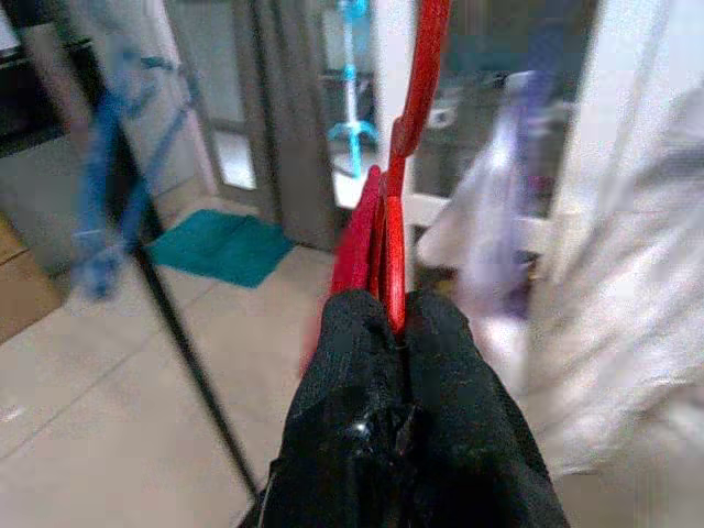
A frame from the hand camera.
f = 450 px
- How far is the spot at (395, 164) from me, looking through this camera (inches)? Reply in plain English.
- Measured from the camera, the spot at (395, 164) is 4.2 inches away.
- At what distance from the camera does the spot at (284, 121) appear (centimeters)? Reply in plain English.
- Seen from the camera, the spot at (284, 121) lies at a depth of 118.4 centimeters.
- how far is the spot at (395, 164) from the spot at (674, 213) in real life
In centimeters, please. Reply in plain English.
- The segment joining the spot at (674, 213) and the spot at (395, 164) has a length of 19.2 centimeters.
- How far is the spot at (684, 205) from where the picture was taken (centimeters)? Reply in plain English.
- The spot at (684, 205) sits 21.9 centimeters from the camera.
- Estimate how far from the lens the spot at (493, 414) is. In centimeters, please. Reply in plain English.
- From the viewpoint of this photo, the spot at (493, 414) is 6.2 centimeters away.
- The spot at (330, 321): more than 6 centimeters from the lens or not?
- Yes.
